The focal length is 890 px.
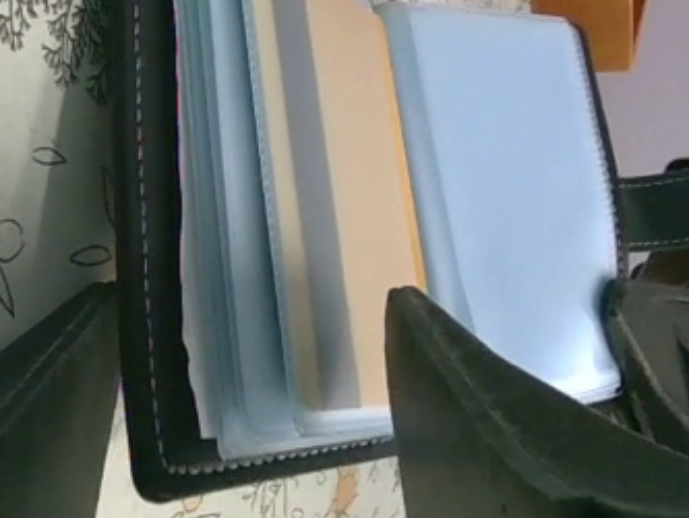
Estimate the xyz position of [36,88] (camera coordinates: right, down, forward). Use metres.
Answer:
(-0.047, -0.026, 0.129)

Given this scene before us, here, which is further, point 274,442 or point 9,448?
point 274,442

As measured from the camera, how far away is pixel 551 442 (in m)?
0.087

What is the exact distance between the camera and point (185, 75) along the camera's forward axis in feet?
0.479

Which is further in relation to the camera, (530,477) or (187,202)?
(187,202)

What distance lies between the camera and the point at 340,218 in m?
0.165

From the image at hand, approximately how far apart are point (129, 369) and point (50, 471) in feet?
0.097

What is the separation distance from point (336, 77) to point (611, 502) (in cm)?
12.5

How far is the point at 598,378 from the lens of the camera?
222 mm

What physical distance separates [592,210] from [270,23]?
10.7 centimetres

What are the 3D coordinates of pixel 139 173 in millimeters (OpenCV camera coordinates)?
(-32, -13, 136)

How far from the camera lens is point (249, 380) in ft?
0.459

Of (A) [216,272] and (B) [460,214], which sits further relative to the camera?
(B) [460,214]

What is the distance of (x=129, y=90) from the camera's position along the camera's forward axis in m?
0.138

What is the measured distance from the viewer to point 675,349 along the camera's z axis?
24.5 cm

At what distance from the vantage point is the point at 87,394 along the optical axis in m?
0.126

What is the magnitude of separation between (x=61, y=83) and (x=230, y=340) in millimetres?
48

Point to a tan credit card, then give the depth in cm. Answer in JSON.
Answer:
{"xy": [354, 183], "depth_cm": 17.3}
